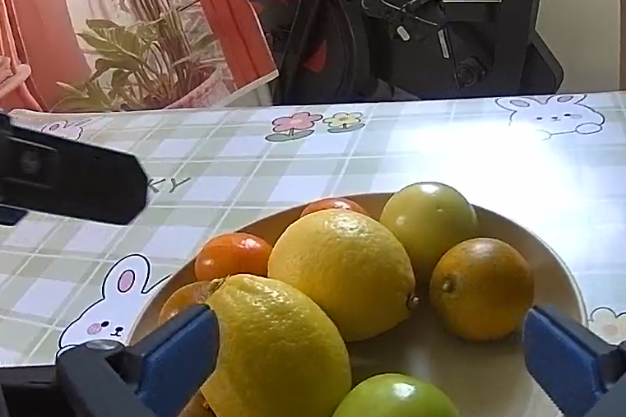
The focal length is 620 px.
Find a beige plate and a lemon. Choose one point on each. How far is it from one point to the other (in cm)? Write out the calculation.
Beige plate: pixel (502, 404), depth ≈ 20.9 cm
Lemon: pixel (337, 256), depth ≈ 22.9 cm
Offset in the image plane ≈ 8.1 cm
Depth offset = 22.9 − 20.9 = 2.0 cm
Straight-line distance = √(offset in the image plane² + depth offset²) = √(8.1² + 2.0²) = 8.3 cm
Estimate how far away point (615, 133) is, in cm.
38.3
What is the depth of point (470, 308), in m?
0.227
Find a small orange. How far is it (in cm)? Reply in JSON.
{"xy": [237, 252], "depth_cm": 27.4}
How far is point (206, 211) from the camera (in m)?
0.377
